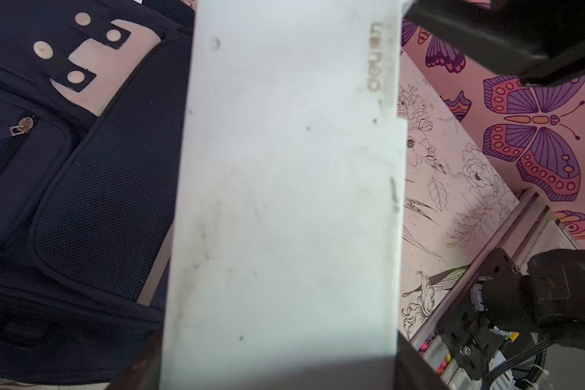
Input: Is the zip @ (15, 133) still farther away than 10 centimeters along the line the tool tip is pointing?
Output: Yes.
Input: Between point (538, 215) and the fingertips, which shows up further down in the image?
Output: The fingertips.
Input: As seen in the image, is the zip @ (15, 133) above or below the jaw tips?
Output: Above.
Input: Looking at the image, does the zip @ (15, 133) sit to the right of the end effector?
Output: No.
